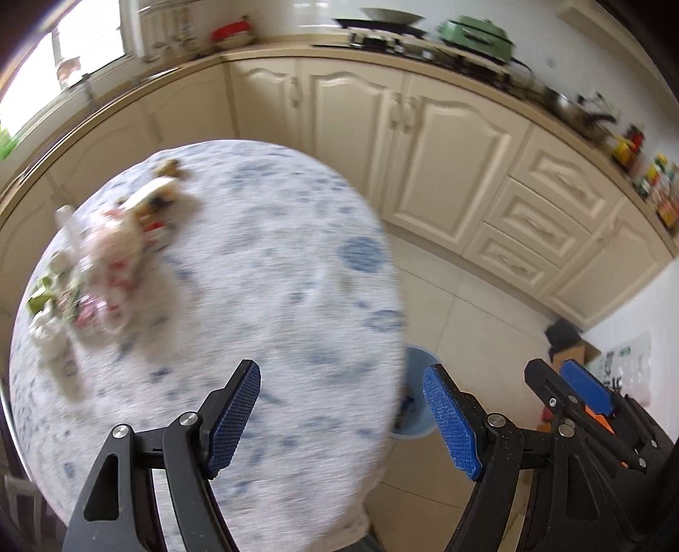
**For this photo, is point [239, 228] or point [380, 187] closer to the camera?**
point [239, 228]

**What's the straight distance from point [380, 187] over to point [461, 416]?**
1.071 m

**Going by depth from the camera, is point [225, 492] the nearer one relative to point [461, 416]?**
nope

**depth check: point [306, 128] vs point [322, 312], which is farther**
point [306, 128]

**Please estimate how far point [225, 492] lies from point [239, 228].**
0.232 m

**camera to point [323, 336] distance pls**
0.194 m

